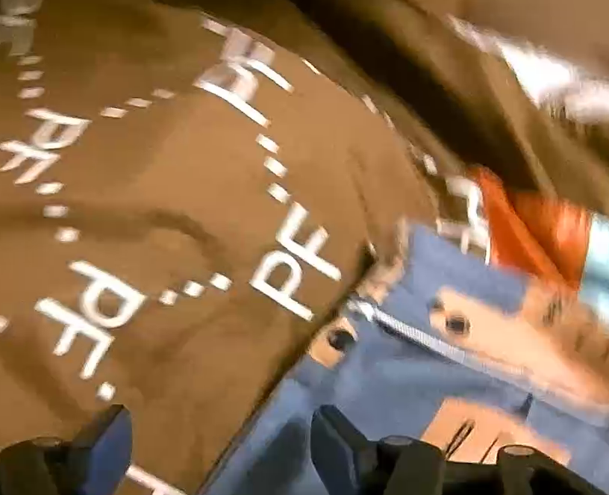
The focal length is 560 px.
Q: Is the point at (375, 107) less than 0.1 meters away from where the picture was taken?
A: no
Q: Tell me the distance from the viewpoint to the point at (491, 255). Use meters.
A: approximately 0.199 meters
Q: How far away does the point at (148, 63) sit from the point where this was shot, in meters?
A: approximately 0.180 meters
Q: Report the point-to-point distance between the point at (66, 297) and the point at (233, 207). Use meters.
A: approximately 0.059 meters
